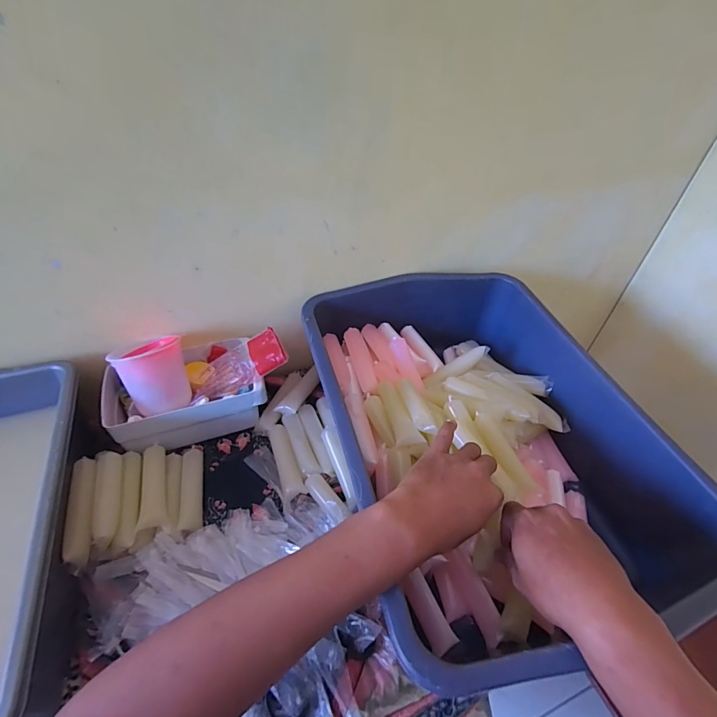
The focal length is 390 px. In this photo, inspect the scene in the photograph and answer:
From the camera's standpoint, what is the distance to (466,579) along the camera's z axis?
1.392 feet

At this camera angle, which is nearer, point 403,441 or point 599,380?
point 403,441

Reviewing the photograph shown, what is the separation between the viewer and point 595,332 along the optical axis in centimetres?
95.8

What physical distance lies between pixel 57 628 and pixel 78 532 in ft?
0.276

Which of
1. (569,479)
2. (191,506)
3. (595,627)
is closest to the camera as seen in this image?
(595,627)

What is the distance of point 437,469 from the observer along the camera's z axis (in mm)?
360

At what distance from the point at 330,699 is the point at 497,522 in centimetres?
23.1

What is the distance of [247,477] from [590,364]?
0.474 metres

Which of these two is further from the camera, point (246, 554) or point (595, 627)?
point (246, 554)

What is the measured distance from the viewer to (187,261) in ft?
1.632

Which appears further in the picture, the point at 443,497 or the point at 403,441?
the point at 403,441

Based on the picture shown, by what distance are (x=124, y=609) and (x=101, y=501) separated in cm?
11.6

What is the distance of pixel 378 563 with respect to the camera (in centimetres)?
29.3

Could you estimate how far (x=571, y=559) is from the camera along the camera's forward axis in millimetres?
303

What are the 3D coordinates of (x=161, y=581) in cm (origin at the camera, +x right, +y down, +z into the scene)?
(-20.5, 23.3, 41.0)

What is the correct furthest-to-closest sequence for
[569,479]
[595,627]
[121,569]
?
1. [569,479]
2. [121,569]
3. [595,627]

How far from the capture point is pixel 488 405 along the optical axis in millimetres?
499

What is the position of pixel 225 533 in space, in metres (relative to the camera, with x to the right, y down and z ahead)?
(-0.156, 0.205, 0.461)

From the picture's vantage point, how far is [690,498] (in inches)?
16.21

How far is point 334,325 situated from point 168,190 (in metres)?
0.277

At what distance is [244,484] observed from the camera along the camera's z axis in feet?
1.699

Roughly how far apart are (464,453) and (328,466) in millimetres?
198

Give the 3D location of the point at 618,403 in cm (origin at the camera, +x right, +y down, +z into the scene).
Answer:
(31.7, 5.5, 47.6)
